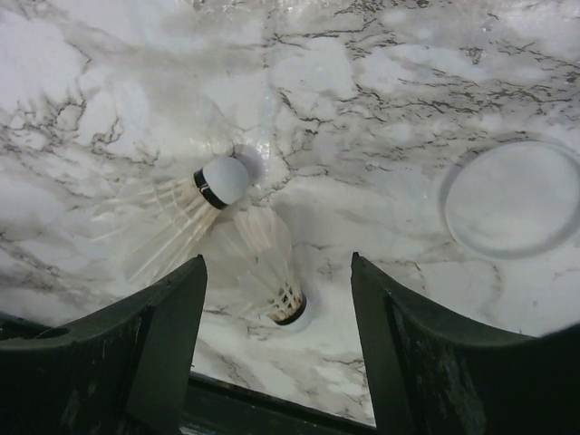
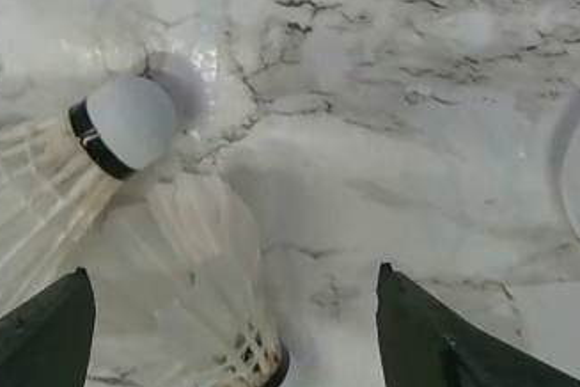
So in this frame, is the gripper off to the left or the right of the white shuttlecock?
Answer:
right
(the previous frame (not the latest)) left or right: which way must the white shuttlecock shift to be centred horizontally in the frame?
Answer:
right
